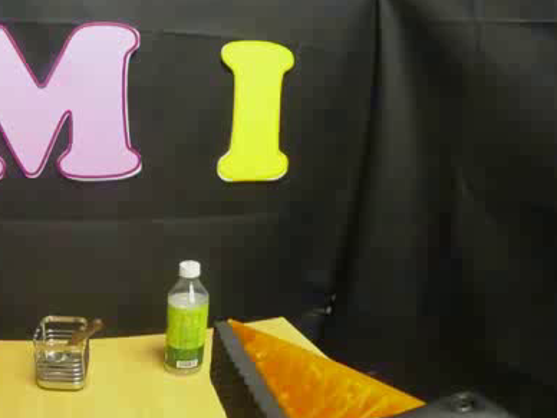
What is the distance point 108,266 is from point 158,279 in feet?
0.348

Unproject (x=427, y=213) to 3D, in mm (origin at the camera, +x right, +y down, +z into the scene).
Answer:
(337, 21, 1026)

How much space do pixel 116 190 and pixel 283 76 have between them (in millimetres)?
423

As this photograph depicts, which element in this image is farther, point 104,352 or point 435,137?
point 435,137

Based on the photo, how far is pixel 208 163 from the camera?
88.6 cm

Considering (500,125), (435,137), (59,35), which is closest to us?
(59,35)

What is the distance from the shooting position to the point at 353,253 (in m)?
1.099

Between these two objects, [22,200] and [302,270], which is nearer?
[22,200]

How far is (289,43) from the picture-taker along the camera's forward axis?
3.025 feet

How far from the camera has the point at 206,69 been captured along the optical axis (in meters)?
0.841

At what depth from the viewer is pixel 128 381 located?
0.667 meters

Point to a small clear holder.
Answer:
(63,352)

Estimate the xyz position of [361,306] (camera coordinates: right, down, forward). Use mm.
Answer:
(206, 262, 1090)

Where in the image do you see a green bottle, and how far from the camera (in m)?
(187,318), 0.668 m

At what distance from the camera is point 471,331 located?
0.921 metres

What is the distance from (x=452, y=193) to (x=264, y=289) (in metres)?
0.464

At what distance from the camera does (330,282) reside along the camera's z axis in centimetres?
111.9

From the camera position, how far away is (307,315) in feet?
3.639

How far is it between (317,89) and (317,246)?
0.389m
